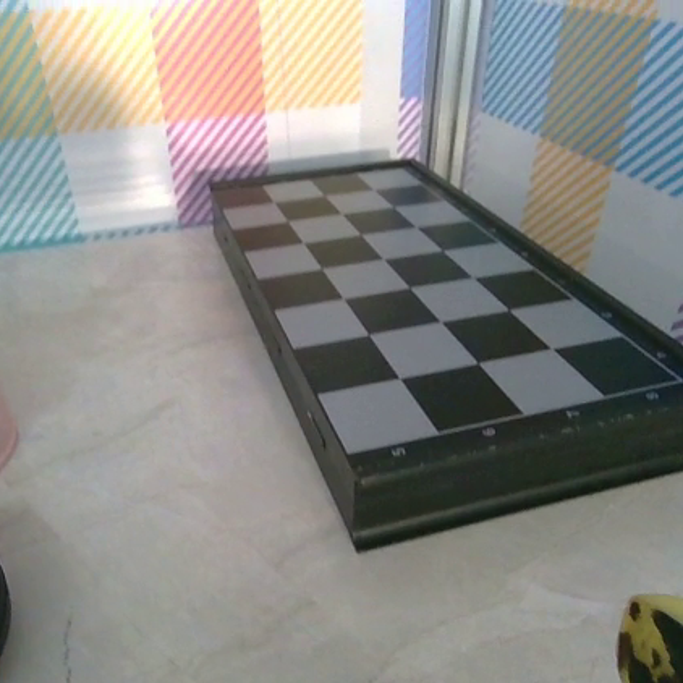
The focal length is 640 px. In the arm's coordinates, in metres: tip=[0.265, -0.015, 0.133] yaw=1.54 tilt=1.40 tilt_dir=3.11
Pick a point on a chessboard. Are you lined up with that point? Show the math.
Chessboard: at (468, 381)
Spot straight below the gripper: below the image
Error right in the image ≈ 0.076 m
Error up in the image ≈ 0.183 m
Image right, in the arm's axes = (cos(yaw), sin(yaw)) = (cos(1.54), sin(1.54)) = (0.031, 1.000)
Image up, in the arm's axes = (-sin(yaw), cos(yaw)) = (-1.000, 0.031)
Move = error right × image right + error up × image up = 0.076 × (0.031, 1.000) + 0.183 × (-1.000, 0.031) = (-0.181, 0.082) m
New position = tip + move = (0.265, -0.015) + (-0.181, 0.082) = (0.084, 0.067) m
Distance to move = √((-0.181)² + 0.082²) = 0.199 m
Lined up (within 0.02 m)? 0.199 ≥ 0.02, so no
